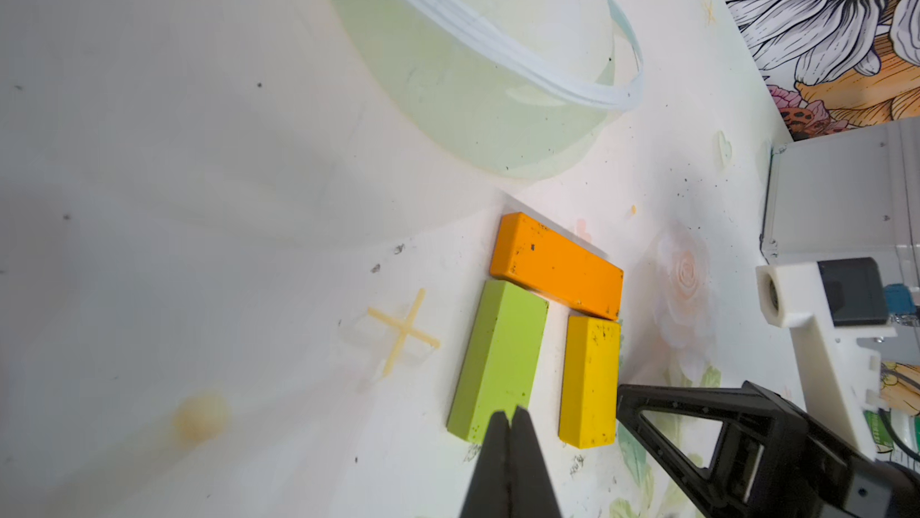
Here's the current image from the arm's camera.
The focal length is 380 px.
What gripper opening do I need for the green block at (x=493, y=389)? 32mm
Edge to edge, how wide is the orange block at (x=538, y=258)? 29mm
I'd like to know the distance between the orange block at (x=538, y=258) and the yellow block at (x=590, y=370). 64mm
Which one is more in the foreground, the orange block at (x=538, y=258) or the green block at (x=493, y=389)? the green block
